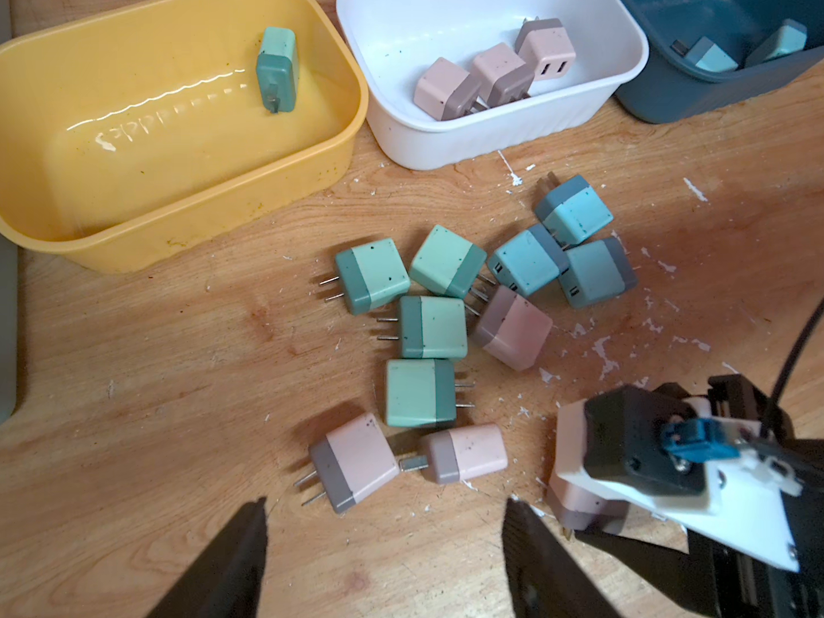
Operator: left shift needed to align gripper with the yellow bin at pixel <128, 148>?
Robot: yep
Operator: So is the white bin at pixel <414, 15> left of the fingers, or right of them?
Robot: right
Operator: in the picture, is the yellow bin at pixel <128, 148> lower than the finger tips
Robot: nope
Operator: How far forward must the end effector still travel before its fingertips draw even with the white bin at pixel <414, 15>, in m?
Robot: 0.377 m
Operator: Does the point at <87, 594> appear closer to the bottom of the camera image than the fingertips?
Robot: yep
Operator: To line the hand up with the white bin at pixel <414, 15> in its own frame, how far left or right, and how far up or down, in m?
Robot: 0.032 m right, 0.149 m up
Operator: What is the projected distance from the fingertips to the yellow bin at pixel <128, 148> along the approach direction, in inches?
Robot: 10.6 in
